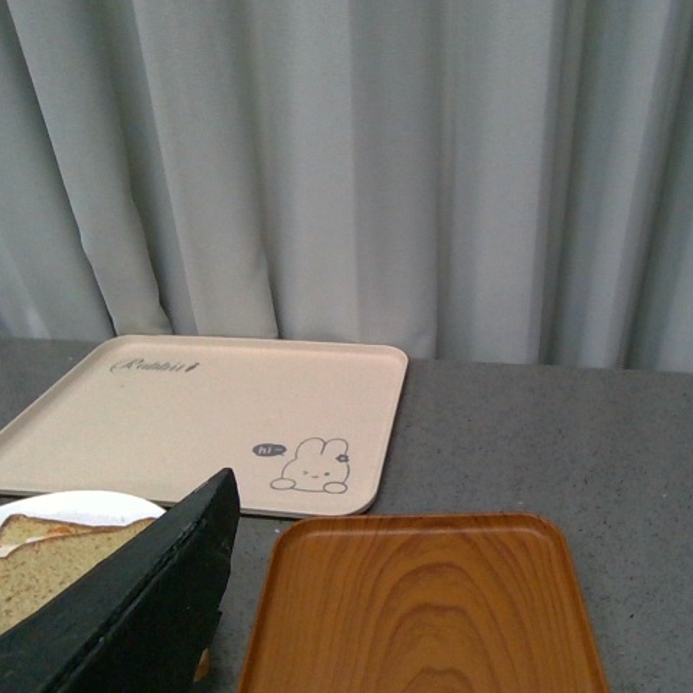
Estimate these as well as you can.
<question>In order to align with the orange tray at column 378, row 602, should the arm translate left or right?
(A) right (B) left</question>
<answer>B</answer>
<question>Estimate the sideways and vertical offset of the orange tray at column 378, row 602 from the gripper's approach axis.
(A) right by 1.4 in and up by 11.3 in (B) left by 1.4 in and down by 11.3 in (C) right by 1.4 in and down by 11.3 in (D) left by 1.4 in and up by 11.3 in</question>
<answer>B</answer>
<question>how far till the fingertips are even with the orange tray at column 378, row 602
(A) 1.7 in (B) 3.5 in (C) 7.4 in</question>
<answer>C</answer>
